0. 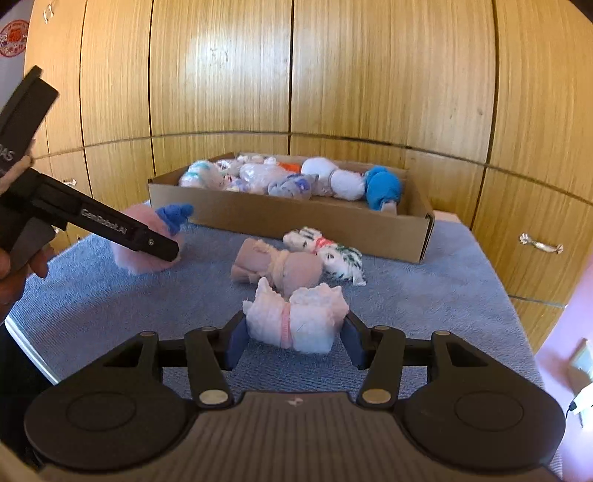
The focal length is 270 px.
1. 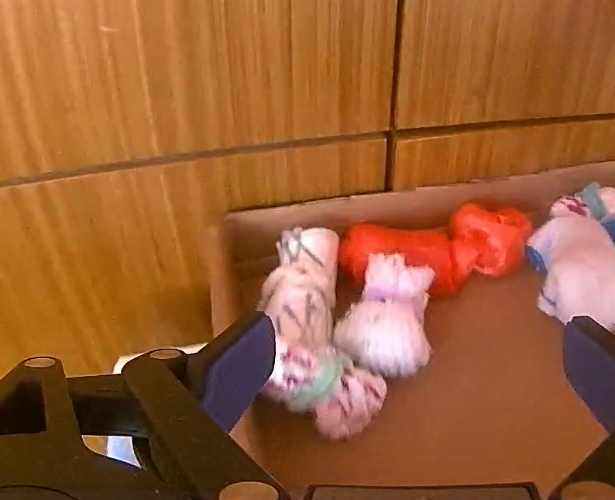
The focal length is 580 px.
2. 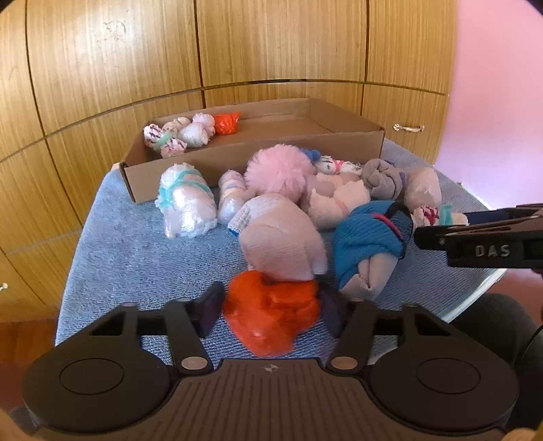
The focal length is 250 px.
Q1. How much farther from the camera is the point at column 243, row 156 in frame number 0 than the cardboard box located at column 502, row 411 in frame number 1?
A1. 7 inches

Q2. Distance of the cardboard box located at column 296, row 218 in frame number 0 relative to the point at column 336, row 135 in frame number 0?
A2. 9 inches

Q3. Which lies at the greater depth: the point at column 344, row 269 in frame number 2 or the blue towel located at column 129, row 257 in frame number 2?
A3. the blue towel located at column 129, row 257 in frame number 2

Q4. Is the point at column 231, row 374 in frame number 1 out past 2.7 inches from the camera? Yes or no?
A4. yes

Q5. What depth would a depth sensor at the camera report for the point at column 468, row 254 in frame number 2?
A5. 4 inches

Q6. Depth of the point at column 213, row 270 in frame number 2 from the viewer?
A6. 6 inches

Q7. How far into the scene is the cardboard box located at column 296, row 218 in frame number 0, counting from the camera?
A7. 10 inches

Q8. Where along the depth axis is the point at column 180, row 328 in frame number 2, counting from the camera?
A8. 3 inches

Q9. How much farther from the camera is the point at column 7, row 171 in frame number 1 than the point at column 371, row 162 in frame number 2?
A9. 4 inches

